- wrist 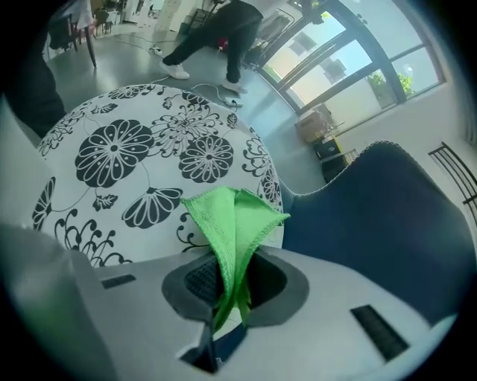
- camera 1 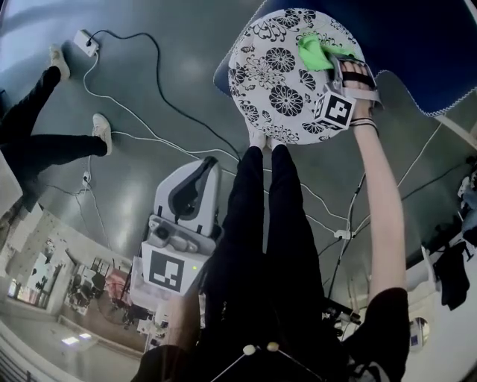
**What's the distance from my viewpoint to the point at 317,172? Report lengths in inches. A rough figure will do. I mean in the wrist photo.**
71 inches

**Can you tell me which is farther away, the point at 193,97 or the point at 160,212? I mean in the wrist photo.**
the point at 193,97

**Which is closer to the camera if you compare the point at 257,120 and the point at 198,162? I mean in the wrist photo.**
the point at 198,162

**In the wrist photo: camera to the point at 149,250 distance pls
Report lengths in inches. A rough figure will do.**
3 inches

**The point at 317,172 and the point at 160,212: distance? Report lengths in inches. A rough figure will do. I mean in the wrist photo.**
92 inches

